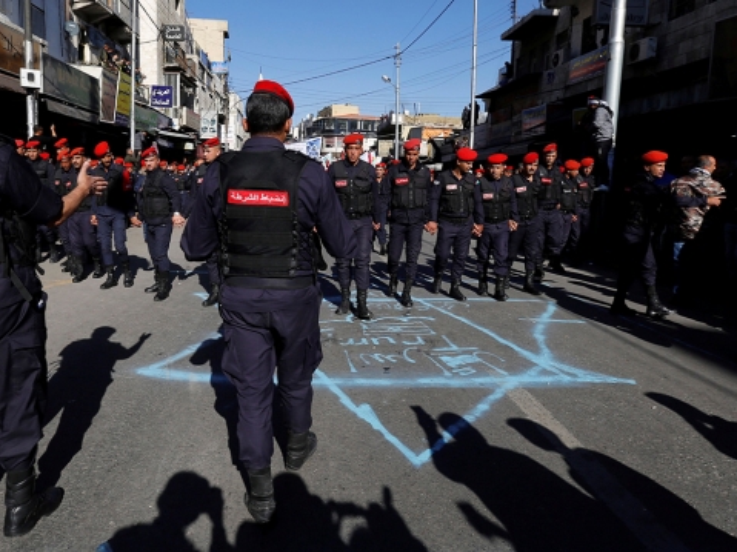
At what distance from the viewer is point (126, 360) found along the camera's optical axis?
520 centimetres

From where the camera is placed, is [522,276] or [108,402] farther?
[522,276]

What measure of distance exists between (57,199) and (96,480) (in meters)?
1.43

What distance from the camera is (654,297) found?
7.32 meters

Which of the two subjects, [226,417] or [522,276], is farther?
[522,276]

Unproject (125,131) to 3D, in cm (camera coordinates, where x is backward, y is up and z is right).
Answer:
(-2688, 627, -1055)

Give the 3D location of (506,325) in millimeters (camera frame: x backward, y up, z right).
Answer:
(-6822, -542, 1522)

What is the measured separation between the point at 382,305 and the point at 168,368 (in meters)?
3.30

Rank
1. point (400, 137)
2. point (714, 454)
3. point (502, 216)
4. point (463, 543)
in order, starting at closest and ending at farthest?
point (463, 543) < point (714, 454) < point (502, 216) < point (400, 137)

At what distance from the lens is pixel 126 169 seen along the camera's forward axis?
8.96 metres

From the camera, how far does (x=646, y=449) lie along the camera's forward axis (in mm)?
3653

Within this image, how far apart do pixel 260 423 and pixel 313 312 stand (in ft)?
1.94

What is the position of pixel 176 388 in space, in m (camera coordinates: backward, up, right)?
(-4.56, -0.83, -1.41)

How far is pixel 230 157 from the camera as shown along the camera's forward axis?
2872 mm

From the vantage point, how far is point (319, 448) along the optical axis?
3.59 metres

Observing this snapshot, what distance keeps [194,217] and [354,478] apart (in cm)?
156

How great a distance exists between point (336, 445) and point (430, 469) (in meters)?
0.60

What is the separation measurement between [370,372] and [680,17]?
13.7m

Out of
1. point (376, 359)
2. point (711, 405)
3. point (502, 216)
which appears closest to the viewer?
point (711, 405)

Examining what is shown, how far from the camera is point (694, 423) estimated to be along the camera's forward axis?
4093mm

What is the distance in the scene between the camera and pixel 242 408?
2937 millimetres

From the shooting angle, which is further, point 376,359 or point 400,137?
point 400,137

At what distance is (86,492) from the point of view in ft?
9.94
